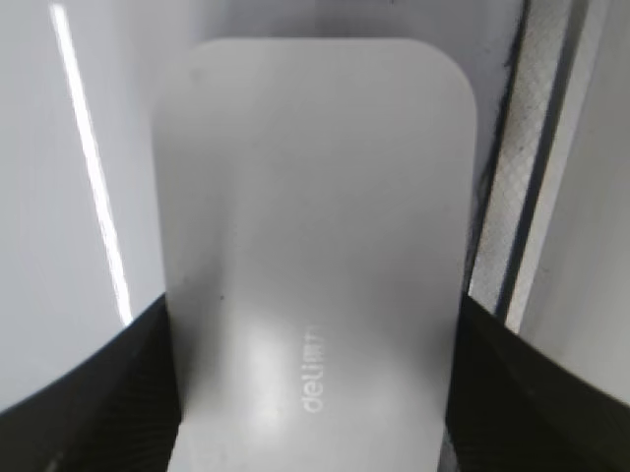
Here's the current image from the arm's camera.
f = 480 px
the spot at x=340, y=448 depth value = 11.0 centimeters
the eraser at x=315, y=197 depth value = 9.5 centimeters
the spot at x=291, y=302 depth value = 10.0 centimeters
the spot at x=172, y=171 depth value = 9.4 centimeters
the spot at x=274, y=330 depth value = 10.1 centimeters
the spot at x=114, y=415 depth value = 7.4 centimeters
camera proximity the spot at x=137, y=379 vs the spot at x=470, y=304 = the spot at x=137, y=379
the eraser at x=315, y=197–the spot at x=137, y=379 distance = 4.5 centimeters
